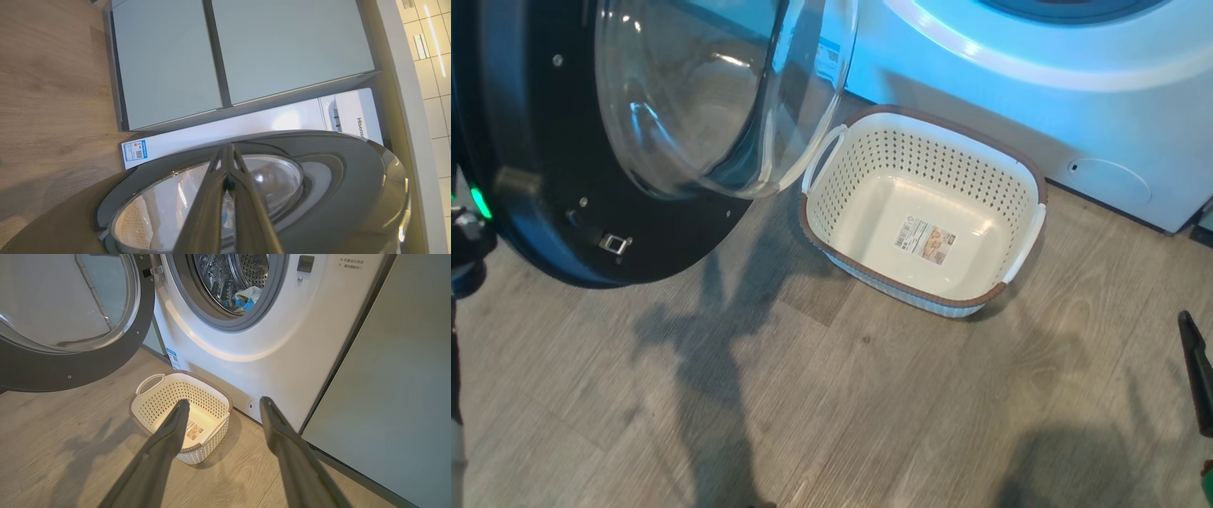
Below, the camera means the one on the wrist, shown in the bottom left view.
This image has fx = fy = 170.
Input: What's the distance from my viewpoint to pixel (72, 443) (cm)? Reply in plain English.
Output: Measured from the camera, pixel (72, 443) is 60.5 cm away.
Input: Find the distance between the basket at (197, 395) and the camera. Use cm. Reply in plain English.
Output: Looking through the camera, the basket at (197, 395) is about 63.9 cm away.
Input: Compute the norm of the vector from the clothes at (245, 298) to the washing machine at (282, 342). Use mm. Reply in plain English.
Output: The distance separating the clothes at (245, 298) and the washing machine at (282, 342) is roughly 252 mm.
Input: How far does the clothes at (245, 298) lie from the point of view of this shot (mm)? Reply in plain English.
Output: The clothes at (245, 298) is at a depth of 520 mm.
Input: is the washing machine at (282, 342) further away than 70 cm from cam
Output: No
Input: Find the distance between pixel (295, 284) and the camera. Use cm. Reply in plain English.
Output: From the lens, pixel (295, 284) is about 27.6 cm away.
